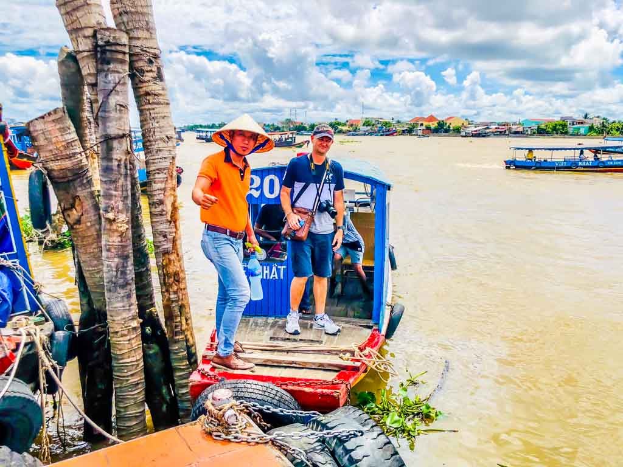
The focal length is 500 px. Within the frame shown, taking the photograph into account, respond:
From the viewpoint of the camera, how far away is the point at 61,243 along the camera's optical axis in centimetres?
1213

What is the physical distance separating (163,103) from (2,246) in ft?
9.34

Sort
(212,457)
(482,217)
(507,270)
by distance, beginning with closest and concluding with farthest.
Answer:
1. (212,457)
2. (507,270)
3. (482,217)

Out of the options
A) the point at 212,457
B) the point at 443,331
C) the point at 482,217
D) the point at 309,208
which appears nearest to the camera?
the point at 212,457

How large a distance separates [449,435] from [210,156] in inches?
147

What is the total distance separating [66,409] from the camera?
5359 millimetres

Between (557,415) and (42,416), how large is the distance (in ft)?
17.3

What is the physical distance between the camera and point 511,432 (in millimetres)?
5348

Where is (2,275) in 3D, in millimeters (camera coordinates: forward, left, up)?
(5020, 3114, -426)

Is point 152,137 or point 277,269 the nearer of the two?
point 152,137

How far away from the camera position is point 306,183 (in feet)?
17.1

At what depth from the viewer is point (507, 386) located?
6.32 meters

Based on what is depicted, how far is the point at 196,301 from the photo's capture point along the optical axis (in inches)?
354

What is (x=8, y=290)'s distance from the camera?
5090mm

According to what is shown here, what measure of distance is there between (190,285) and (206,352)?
5260 millimetres

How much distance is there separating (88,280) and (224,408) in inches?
71.8

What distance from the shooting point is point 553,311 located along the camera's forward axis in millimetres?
8891

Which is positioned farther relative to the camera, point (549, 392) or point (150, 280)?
point (549, 392)

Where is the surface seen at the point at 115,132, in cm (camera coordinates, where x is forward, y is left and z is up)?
(373, 147, 75)

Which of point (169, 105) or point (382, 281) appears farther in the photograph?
point (382, 281)

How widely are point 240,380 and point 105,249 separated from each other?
4.90ft

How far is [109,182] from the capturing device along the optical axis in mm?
3762

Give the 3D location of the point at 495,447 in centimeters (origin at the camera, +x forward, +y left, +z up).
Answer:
(507, -187, -218)
